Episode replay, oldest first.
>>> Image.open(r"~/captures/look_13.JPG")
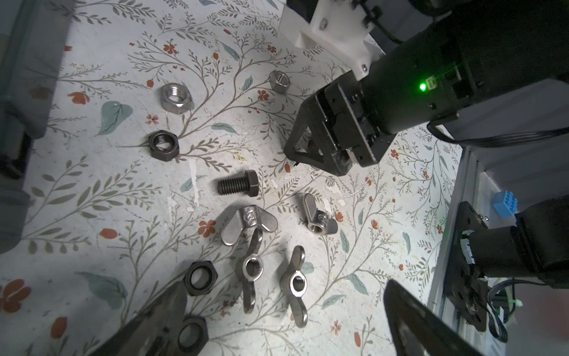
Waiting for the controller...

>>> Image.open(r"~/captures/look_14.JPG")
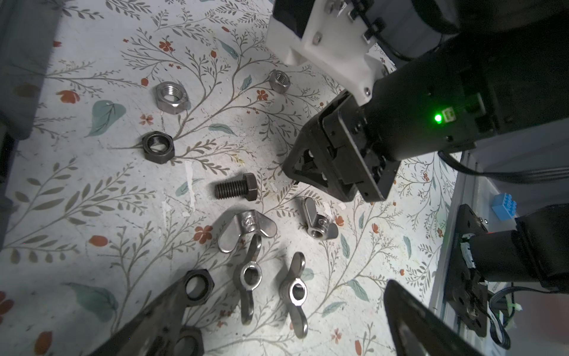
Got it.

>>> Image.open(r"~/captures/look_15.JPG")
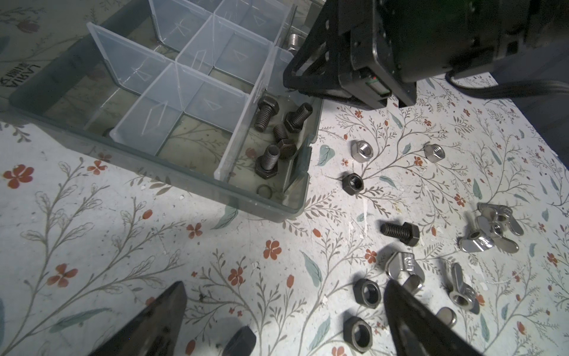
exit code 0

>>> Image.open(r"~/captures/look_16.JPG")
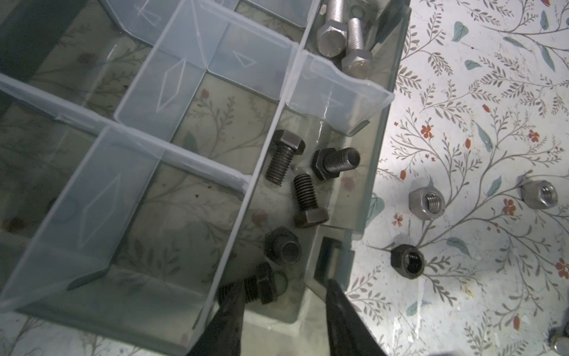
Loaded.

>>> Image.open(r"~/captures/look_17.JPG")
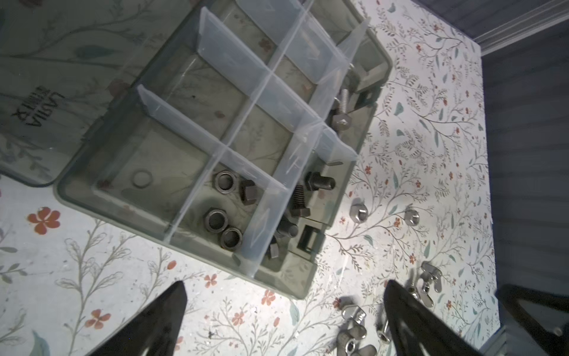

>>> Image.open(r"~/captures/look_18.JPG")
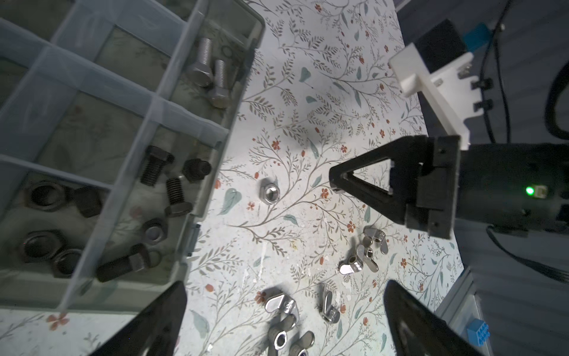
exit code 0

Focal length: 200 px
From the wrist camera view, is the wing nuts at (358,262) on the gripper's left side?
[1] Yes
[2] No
[2] No
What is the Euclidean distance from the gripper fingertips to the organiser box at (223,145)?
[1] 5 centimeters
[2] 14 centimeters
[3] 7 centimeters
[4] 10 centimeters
[2] 14 centimeters
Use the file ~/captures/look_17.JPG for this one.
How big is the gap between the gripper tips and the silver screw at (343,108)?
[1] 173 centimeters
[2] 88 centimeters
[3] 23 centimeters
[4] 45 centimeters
[3] 23 centimeters
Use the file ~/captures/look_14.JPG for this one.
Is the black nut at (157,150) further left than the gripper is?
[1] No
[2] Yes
[2] Yes
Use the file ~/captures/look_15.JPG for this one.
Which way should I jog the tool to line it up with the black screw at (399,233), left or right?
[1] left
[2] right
[2] right
